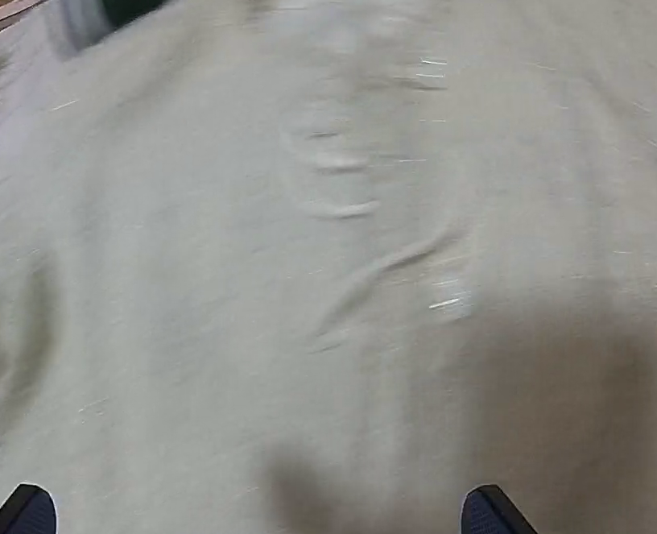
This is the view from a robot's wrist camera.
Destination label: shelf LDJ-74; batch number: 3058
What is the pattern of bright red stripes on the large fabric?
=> There are no red stripes; it is plain.
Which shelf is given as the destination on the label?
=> Shelf LDJ-74
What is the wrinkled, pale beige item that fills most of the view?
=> It is a large piece of cloth.
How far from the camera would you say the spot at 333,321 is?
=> 8 in.
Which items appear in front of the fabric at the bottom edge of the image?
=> The two dark gripper tips appear in front of the fabric at the bottom left and bottom right.
